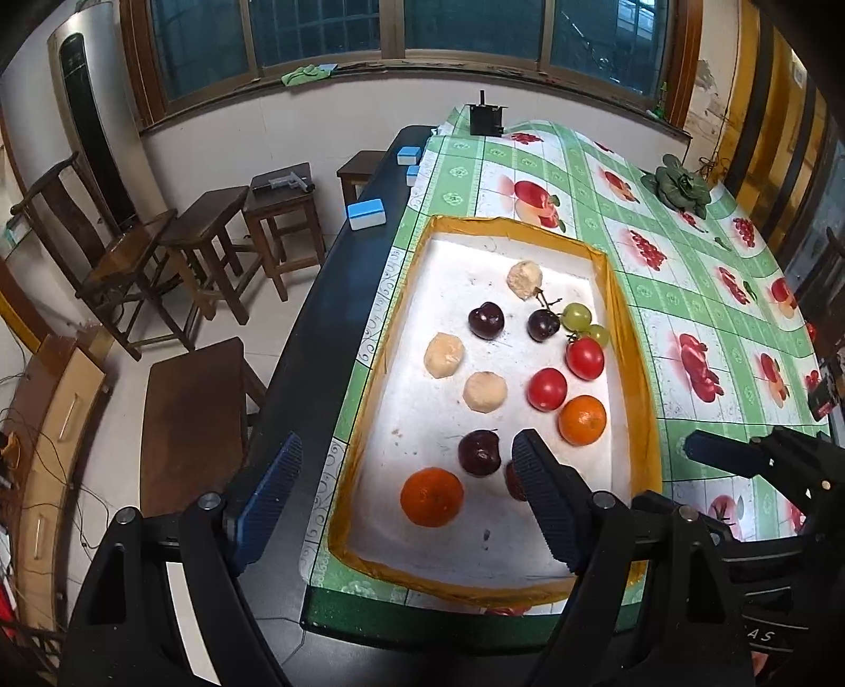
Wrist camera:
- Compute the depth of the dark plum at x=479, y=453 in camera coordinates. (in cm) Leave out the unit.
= 18.6
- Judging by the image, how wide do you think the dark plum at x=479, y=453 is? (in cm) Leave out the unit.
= 2.6
